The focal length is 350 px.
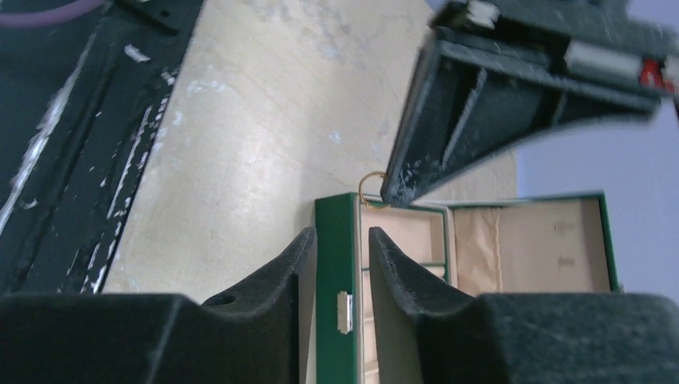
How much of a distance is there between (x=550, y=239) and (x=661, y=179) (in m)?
0.41

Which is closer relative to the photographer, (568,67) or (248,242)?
(568,67)

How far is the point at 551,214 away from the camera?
402 millimetres

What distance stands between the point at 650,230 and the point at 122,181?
79.6 cm

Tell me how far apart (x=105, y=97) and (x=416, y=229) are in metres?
0.34

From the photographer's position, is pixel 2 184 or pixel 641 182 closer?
pixel 2 184

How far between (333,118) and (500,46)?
0.29 meters

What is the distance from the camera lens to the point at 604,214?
36.4cm

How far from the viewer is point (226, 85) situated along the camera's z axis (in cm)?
33.0

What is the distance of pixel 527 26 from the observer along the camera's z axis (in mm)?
132

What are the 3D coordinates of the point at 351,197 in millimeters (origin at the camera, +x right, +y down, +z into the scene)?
(5, -1, 341)

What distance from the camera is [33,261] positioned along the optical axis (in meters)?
0.22

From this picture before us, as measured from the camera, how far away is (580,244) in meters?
0.38

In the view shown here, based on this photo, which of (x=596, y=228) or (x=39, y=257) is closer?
(x=39, y=257)

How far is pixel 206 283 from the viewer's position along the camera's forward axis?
0.959ft

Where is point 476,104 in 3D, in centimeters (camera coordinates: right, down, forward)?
(6.0, -4.3, 15.9)

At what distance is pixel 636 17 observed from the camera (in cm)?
63.7
